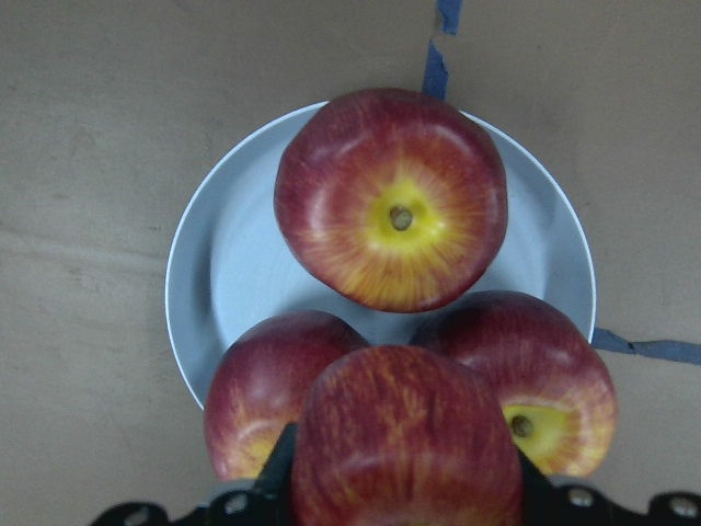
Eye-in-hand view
up-down alignment to the apple seen at (390,183), tool frame: Up: 8.3 cm
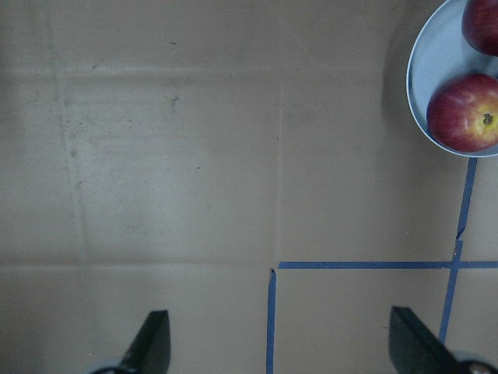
up-down alignment to the apple seen at (462,109), tool frame: Up: 11.6 cm
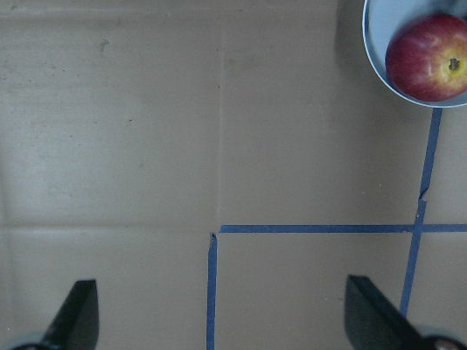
up-down alignment to the apple seen at (427,49), tool frame: Up: 11.9 cm
